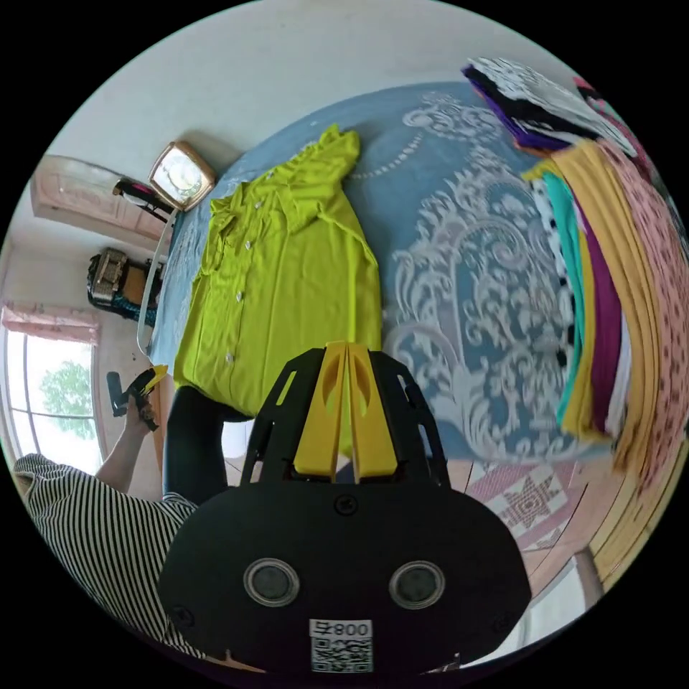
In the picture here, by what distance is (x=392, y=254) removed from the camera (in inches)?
10.61

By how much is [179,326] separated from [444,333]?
0.855 metres

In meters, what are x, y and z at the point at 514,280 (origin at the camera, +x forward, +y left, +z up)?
(0.190, -0.210, 0.085)

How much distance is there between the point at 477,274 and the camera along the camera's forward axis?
214 mm

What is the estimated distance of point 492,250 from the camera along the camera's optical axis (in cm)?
20.5

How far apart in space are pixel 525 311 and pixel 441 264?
12.4 cm

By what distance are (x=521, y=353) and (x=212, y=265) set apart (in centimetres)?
75.5

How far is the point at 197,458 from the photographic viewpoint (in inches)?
16.42

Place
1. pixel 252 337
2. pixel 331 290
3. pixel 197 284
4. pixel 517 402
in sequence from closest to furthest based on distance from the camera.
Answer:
pixel 517 402 → pixel 331 290 → pixel 252 337 → pixel 197 284

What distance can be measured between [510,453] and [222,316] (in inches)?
24.48

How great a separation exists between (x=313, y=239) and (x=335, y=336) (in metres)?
0.194

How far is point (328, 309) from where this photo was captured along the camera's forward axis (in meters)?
0.305

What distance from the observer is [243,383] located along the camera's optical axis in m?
0.374

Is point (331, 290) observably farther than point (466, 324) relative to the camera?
Yes

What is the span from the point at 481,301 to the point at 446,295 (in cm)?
4.6

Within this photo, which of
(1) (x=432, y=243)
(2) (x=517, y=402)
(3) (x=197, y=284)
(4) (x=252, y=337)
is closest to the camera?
(2) (x=517, y=402)

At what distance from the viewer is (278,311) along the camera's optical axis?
0.355 meters

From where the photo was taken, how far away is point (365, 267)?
10.87 inches

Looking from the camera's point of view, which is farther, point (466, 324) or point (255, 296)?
point (255, 296)

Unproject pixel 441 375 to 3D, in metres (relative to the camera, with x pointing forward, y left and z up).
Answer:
(0.222, -0.111, -0.031)

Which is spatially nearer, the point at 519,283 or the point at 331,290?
the point at 519,283

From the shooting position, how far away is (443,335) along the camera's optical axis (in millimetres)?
228

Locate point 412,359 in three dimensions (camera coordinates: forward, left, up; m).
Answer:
(0.241, -0.081, -0.013)
